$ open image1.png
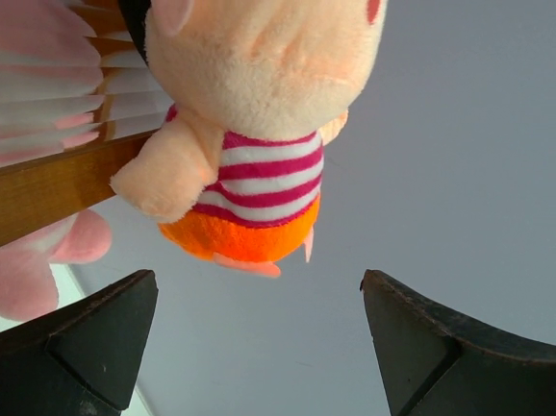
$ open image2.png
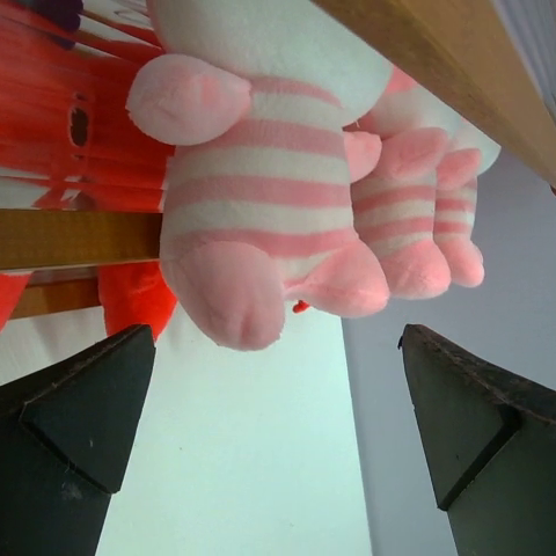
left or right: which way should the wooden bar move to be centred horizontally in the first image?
right
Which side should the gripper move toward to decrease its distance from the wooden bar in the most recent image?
right
